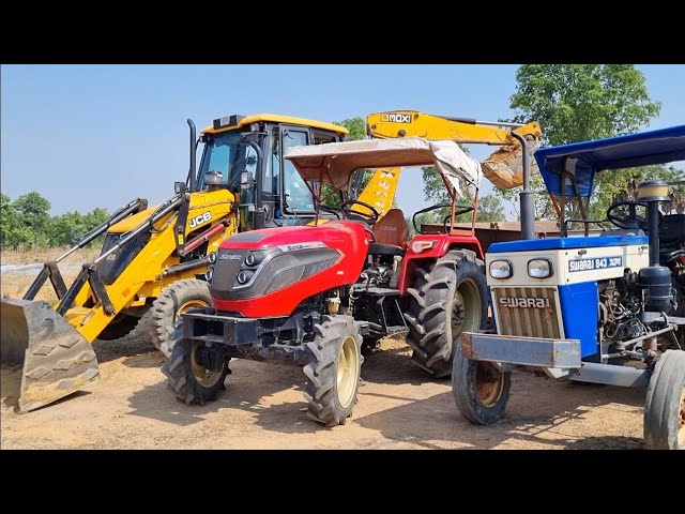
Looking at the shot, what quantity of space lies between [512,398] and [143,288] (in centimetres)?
442

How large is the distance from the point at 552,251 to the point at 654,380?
1.04 m

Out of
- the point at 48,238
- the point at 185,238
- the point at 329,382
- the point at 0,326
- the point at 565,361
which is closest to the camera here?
the point at 565,361

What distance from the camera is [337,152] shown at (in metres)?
6.41

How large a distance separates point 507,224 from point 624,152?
4428 millimetres

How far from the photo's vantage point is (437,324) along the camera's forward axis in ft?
19.9

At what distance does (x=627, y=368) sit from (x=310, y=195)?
16.3 ft

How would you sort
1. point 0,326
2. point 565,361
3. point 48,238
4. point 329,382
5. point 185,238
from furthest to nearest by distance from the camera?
point 48,238
point 185,238
point 0,326
point 329,382
point 565,361

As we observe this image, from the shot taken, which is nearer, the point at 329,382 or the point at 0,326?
the point at 329,382

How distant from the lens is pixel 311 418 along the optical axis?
4992mm

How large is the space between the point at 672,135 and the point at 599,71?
10.1 m

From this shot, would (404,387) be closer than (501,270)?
No

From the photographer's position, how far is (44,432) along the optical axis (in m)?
5.07

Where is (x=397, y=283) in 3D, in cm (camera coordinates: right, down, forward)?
(56, 27, 643)

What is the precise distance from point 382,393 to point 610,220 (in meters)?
2.73

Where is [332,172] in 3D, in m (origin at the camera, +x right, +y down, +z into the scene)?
(-0.12, -0.96, 7.29)

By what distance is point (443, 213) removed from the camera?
9406 millimetres

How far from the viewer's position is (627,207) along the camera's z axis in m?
6.33

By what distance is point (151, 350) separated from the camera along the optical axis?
8.47 m

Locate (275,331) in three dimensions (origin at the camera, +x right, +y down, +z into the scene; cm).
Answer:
(-56, 62, 529)

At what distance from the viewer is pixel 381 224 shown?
704cm

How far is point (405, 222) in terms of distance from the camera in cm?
700
